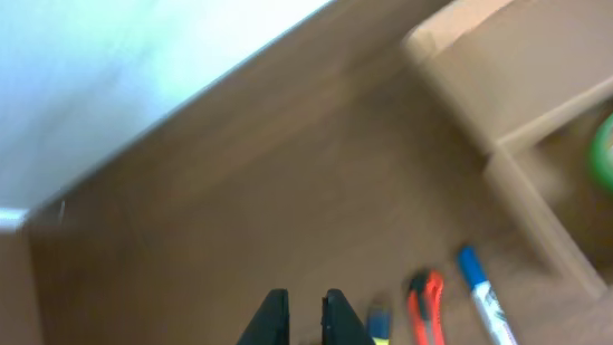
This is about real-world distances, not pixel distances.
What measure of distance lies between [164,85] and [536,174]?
0.50m

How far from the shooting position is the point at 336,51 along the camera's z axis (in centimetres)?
49.8

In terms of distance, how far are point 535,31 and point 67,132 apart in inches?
24.39

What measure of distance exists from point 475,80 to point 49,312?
75.2 cm

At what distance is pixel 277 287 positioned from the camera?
1.543ft

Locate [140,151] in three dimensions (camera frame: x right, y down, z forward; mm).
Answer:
(-280, -36, 613)

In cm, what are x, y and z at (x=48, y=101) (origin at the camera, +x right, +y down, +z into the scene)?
(-34.6, -9.6, 48.7)

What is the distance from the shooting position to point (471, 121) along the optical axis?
1.092 feet

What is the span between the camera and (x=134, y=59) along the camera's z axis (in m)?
0.48

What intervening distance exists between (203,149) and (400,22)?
333 mm

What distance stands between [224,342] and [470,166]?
1.266ft

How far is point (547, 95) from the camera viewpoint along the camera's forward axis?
30.7 cm

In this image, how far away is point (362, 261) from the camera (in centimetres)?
43.3

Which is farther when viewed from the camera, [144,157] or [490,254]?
[144,157]

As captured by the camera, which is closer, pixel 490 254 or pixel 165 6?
pixel 490 254

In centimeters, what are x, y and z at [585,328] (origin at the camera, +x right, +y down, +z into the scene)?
(26.7, 15.0, 33.8)

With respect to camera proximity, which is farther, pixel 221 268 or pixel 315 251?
pixel 221 268

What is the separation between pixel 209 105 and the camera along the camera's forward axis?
570mm

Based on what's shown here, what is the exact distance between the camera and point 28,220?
27.50 inches

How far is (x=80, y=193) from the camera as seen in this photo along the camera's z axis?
0.65m

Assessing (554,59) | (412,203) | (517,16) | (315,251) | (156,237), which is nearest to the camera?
(554,59)

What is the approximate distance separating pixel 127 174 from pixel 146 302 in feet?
0.70

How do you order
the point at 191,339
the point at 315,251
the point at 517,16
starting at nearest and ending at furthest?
the point at 517,16 → the point at 315,251 → the point at 191,339
